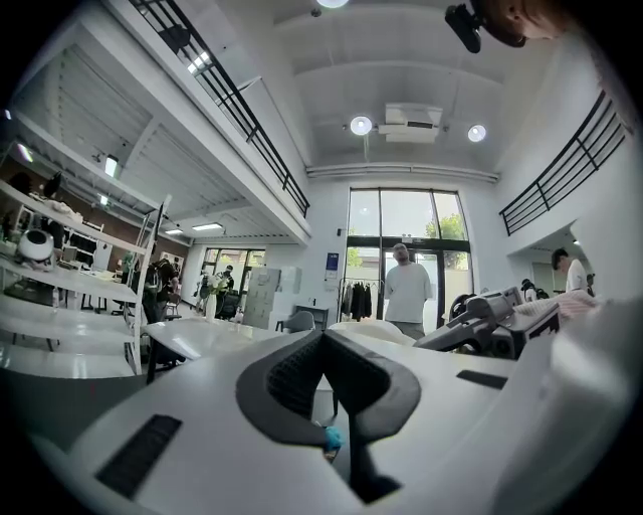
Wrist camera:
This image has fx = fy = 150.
Operator: Depth estimate for the table at (210, 337), please. Measure in meters.
Robot: 0.70
Operator: The spot at pixel (269, 266) and the spot at pixel (250, 122): which is further from the camera?
Robot: spot at pixel (269, 266)
Operator: For the spot at pixel (458, 223) and the spot at pixel (238, 188), whose distance to the camera is larger?
Robot: spot at pixel (458, 223)
